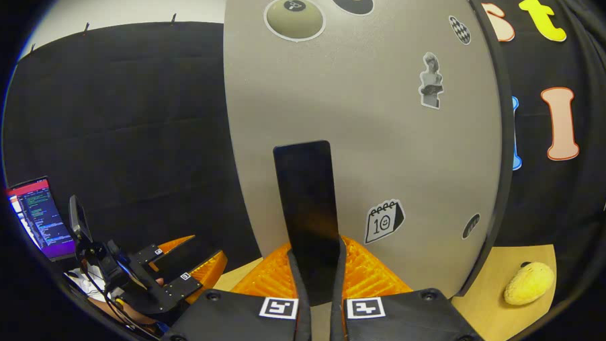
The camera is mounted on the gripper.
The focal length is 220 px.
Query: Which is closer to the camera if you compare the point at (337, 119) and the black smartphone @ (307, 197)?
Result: The black smartphone @ (307, 197)
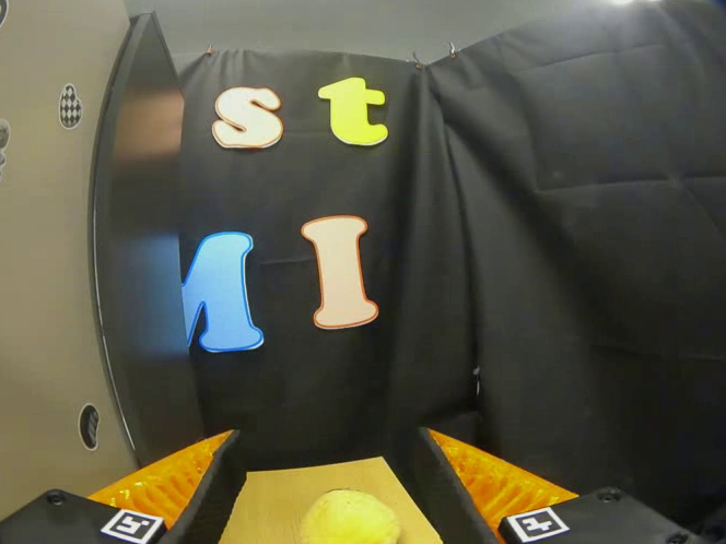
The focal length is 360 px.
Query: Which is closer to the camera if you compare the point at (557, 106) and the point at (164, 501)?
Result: The point at (164, 501)
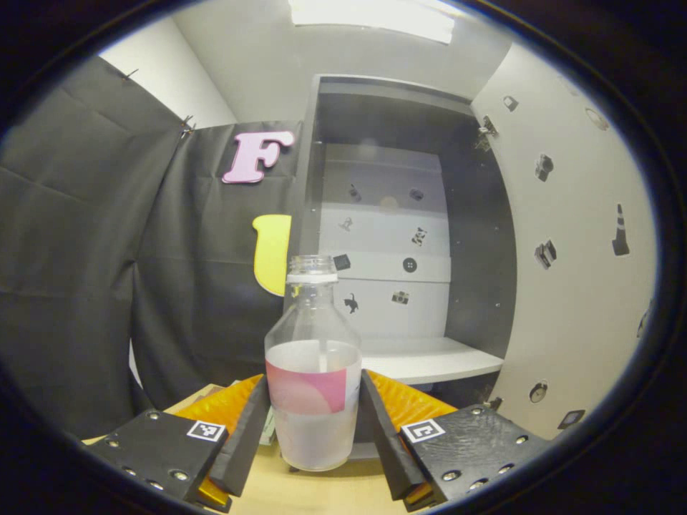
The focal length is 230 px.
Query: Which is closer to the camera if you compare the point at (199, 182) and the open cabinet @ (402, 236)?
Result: The open cabinet @ (402, 236)
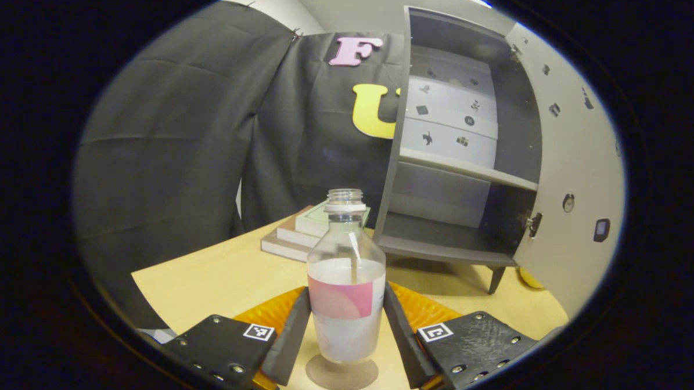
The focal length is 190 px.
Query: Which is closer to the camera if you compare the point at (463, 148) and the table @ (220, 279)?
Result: The table @ (220, 279)
